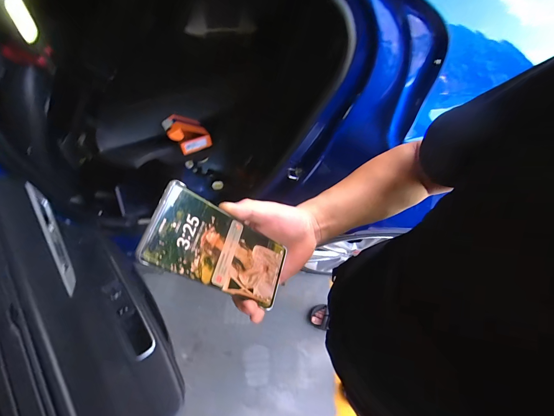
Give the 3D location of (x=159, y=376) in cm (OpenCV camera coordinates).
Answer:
(-28.8, 41.3, 68.9)

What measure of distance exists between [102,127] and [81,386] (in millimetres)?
885

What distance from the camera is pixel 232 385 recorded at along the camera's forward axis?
1258mm

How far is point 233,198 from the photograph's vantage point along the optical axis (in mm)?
1189

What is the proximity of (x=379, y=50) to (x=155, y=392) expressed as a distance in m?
0.935

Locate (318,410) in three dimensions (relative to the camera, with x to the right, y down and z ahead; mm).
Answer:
(185, 897, 1243)

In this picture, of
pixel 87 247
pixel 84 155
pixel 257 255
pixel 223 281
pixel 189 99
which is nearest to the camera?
pixel 223 281

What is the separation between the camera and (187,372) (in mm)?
1245

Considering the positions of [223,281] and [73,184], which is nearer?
[223,281]

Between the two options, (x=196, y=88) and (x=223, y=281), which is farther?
(x=196, y=88)

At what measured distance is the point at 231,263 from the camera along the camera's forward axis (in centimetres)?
28.9

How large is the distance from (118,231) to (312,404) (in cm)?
115.0

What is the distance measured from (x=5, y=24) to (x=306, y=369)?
156.4 centimetres

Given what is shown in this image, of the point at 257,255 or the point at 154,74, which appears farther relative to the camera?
the point at 154,74

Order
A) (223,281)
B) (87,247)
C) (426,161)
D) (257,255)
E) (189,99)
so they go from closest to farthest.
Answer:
(223,281) → (257,255) → (426,161) → (87,247) → (189,99)

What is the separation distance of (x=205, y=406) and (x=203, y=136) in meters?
1.143

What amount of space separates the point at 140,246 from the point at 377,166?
33.3 centimetres

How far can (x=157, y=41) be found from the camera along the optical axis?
122.2 cm

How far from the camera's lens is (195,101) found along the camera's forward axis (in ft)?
4.517

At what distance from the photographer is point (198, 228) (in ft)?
0.873

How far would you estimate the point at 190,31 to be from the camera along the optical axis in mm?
1409

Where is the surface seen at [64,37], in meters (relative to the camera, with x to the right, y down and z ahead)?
(-0.802, -0.643, 1.059)

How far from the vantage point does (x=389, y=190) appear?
1.331ft
